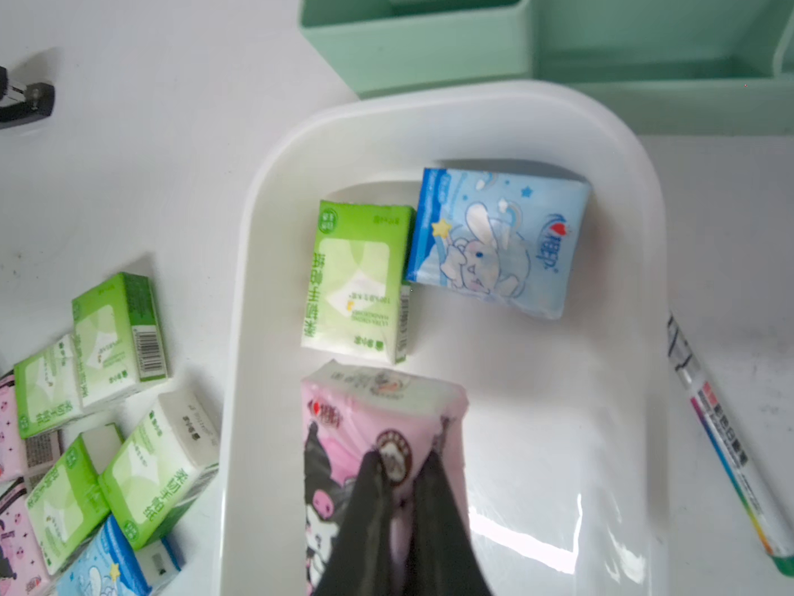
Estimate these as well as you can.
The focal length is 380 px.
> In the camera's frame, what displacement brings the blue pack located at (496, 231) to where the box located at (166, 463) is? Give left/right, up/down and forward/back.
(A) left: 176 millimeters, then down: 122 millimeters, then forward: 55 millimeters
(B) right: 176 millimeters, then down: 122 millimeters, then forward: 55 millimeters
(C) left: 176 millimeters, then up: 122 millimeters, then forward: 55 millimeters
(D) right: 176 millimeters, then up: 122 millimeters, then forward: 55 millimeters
A
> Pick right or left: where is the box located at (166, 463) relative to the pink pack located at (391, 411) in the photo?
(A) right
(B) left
B
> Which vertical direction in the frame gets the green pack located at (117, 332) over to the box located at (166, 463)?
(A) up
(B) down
B
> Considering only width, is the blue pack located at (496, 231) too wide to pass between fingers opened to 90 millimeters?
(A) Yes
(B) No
B
